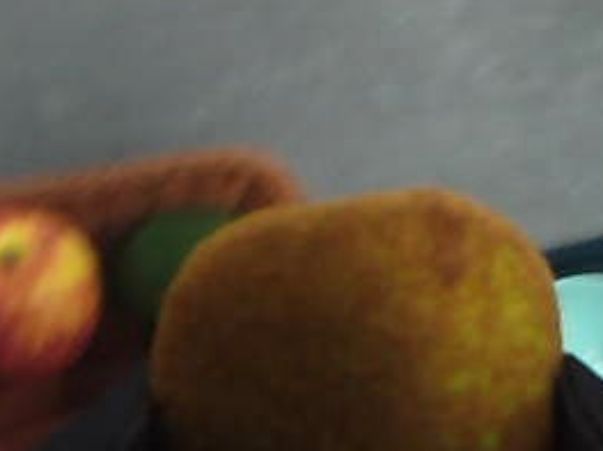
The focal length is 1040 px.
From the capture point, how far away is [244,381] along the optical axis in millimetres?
103

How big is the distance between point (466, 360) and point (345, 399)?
0.48 inches

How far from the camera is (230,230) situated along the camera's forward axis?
11.5 cm

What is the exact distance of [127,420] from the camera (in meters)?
0.110

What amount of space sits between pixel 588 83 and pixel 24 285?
0.387 metres

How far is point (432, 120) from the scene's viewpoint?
62.7 centimetres

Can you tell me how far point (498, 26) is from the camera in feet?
2.235

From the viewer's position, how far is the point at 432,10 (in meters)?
0.683

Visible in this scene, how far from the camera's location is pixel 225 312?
0.348ft

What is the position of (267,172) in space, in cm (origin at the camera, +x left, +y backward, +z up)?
(1.7, -50.9, 2.6)

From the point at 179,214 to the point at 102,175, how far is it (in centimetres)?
4.3

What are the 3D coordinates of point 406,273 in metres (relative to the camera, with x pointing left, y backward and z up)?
(-0.010, -0.103, -0.005)

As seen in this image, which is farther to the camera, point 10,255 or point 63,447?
point 10,255

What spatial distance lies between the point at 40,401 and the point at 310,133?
0.218 m

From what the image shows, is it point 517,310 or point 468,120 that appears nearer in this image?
point 517,310

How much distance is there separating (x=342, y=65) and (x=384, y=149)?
2.73 inches

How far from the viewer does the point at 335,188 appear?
58.9 cm

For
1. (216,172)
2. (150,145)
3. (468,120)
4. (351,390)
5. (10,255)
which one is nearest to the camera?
(351,390)

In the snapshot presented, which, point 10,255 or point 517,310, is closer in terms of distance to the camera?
point 517,310

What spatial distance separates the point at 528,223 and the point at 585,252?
36 millimetres

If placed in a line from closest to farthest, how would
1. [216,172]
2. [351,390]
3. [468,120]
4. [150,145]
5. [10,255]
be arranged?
[351,390]
[10,255]
[216,172]
[150,145]
[468,120]

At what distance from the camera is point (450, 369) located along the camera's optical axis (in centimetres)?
10.0

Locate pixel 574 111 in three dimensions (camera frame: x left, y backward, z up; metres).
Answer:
(-0.172, -0.646, 0.072)
